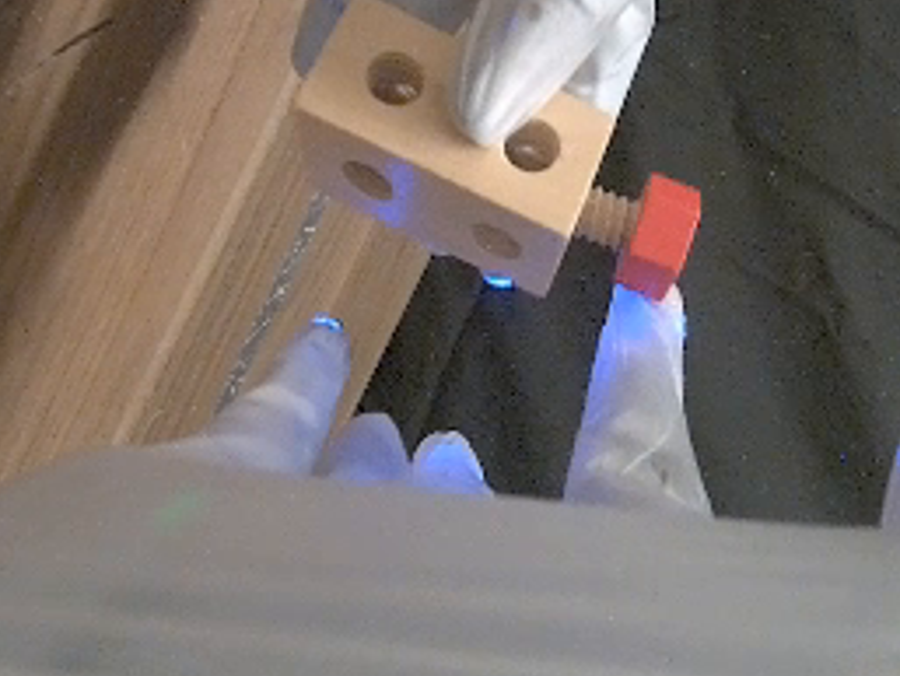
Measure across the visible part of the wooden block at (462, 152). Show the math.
Real size ≈ 6.0 cm
Endpoints: (311, 76), (576, 211)
Size in pixels = √((576 − 311)² + (211 − 76)²) = 297 px
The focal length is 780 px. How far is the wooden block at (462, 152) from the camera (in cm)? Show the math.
Distance = focal length × real size / size in pixels = 780 × 6.0 / 297 = 15.8 cm
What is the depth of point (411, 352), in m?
0.681
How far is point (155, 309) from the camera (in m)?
0.320
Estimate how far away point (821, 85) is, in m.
0.674
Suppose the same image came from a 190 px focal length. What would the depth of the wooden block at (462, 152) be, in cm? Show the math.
Distance = focal length × real size / size in pixels = 190 × 6.0 / 297 = 3.8 cm
